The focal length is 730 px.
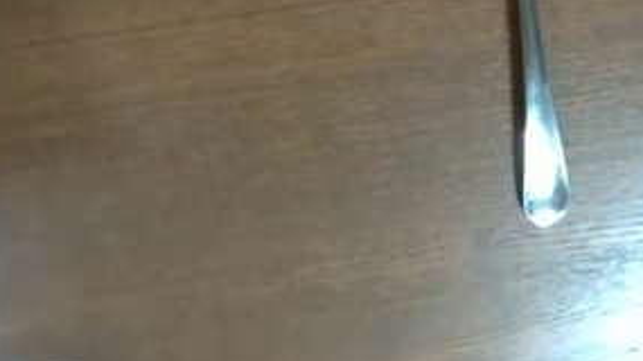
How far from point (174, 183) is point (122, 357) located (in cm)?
7.6

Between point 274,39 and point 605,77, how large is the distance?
130mm

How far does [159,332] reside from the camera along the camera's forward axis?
31.1 centimetres

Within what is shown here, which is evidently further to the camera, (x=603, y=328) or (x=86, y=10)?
(x=603, y=328)

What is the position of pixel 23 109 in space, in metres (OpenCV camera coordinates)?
(-0.107, -0.027, 0.287)

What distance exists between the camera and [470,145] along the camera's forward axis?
28.6 cm

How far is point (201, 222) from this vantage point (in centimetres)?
29.7

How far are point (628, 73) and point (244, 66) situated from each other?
0.492 feet

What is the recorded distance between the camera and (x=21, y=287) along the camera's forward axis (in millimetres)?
307

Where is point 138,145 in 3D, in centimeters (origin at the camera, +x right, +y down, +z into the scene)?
(-6.7, -1.4, 29.0)

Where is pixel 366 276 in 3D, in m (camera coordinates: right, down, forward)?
(0.020, 0.039, 0.302)

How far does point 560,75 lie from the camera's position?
277mm

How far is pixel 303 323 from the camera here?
0.31m

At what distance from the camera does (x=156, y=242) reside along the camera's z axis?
300mm

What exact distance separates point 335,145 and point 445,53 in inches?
2.20

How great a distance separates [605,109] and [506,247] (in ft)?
0.23

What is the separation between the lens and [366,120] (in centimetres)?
28.4

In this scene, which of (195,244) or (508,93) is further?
(195,244)

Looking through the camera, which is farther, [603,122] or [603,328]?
[603,328]

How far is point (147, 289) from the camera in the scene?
1.003ft

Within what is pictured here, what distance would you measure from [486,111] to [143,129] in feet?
0.43
